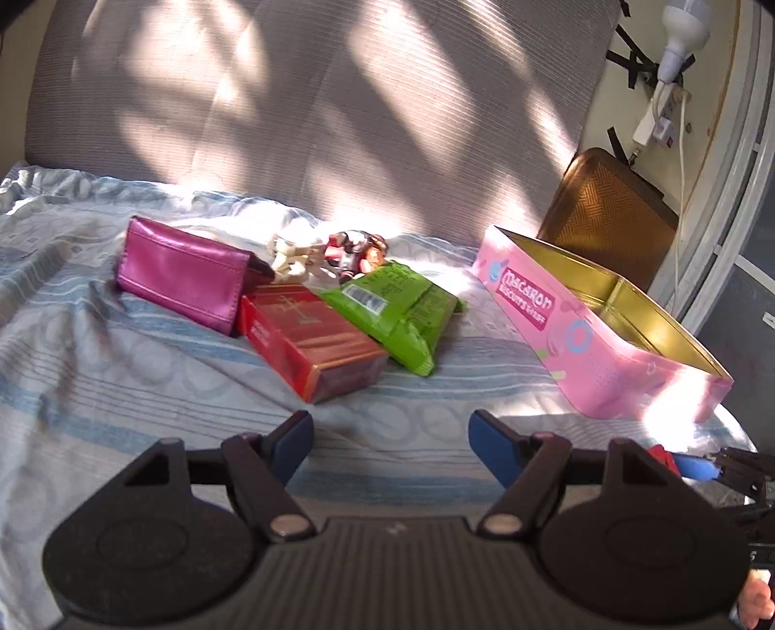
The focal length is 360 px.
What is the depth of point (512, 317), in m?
0.371
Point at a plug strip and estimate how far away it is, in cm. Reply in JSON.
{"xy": [666, 112], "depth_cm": 36.6}
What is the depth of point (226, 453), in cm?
8.5
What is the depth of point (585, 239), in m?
0.507
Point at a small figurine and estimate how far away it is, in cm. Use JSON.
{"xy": [356, 250], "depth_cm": 28.6}
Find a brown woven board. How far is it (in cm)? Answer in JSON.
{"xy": [606, 213], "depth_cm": 48.1}
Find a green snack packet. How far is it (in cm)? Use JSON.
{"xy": [397, 310], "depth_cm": 24.1}
